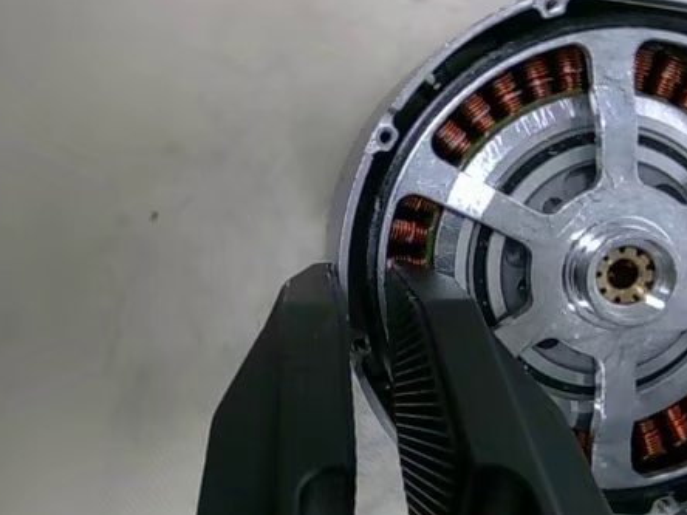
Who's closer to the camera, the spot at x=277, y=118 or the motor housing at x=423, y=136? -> the motor housing at x=423, y=136
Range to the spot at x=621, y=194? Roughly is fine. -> about 10 centimeters
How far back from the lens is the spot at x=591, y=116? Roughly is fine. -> about 10 centimeters
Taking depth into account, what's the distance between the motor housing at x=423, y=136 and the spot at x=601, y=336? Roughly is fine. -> about 4 centimeters
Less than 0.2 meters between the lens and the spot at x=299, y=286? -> yes
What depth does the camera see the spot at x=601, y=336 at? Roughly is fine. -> about 10 centimeters
